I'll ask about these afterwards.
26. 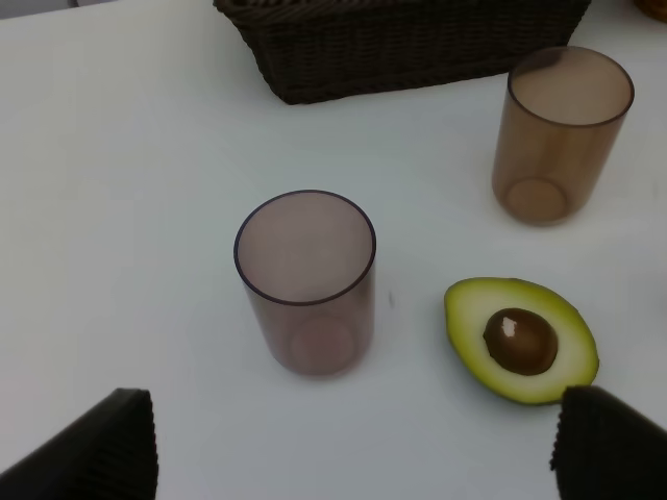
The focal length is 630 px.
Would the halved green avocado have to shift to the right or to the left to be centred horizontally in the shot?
left
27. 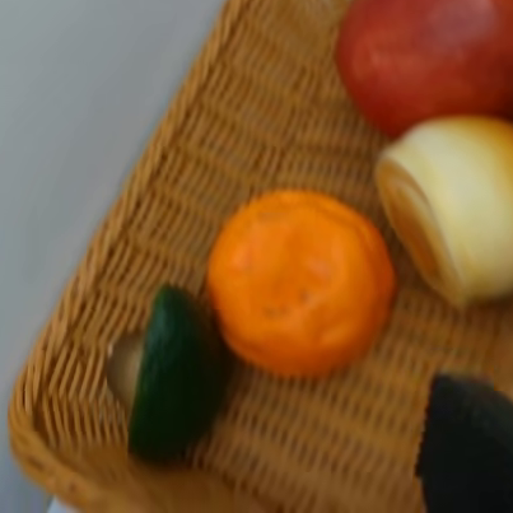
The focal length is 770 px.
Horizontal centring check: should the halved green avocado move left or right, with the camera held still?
right
